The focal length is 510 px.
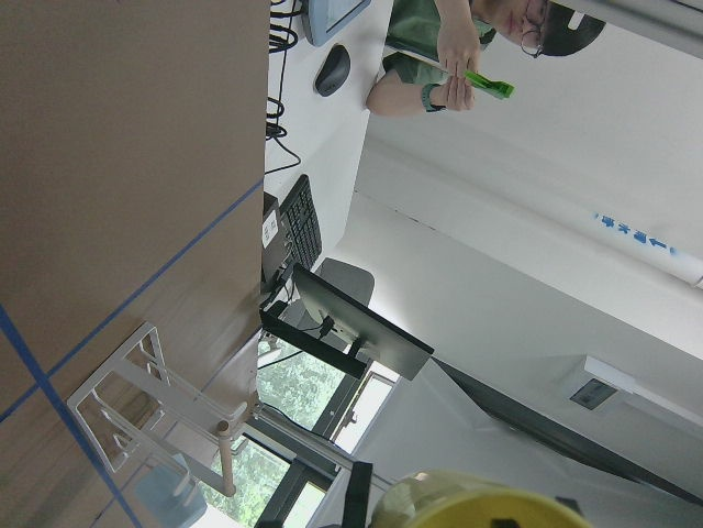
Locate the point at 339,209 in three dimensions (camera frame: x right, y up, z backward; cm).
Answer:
(-3.9, 18.3, -162.5)

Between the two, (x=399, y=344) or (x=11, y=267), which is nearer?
(x=11, y=267)

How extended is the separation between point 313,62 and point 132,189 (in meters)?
0.582

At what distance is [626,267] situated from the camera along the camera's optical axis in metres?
2.361

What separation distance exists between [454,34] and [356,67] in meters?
0.253

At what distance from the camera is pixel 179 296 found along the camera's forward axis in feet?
2.310

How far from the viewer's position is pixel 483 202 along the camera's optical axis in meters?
2.497

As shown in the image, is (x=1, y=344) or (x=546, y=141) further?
(x=546, y=141)

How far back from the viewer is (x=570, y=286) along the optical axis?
7.416 feet

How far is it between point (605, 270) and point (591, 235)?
0.569 ft

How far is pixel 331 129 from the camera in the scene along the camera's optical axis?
1226 mm

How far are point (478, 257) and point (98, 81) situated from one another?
6.847 feet

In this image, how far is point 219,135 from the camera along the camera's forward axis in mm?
607

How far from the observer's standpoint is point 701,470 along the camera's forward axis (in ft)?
8.427

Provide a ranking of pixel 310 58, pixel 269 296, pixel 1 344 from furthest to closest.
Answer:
pixel 269 296 → pixel 310 58 → pixel 1 344

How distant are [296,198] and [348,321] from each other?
316 mm

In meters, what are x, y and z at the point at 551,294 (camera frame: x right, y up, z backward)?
(0.891, -0.121, -2.277)

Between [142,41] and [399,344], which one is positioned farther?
[399,344]

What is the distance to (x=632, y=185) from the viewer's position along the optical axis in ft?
8.192

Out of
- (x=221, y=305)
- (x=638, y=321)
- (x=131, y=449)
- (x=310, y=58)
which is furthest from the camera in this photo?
(x=638, y=321)

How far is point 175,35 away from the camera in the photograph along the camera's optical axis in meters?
0.464

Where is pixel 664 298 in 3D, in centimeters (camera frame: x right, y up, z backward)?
(139.6, -14.2, -228.2)

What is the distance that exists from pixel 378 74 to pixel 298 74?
0.472 metres
